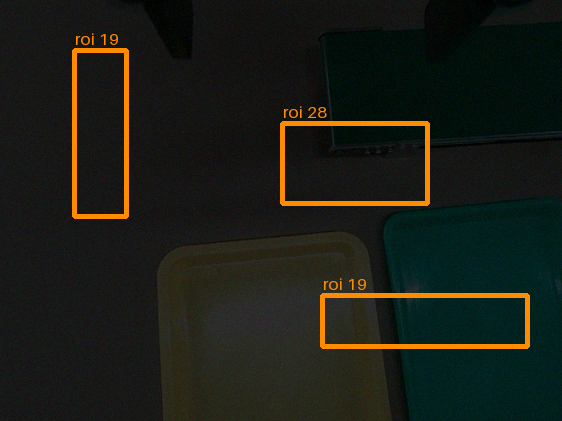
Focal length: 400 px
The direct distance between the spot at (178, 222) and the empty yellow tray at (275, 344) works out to 8.0 inches.
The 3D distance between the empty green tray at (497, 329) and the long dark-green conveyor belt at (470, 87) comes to 12.3 inches.
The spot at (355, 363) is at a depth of 20.0 inches.
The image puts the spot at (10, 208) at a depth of 20.8 inches.
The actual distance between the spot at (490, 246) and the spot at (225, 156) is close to 14.9 inches.
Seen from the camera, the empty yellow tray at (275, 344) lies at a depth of 20.1 inches.
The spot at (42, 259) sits 20.4 inches from the camera.
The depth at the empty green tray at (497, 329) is 20.4 inches.
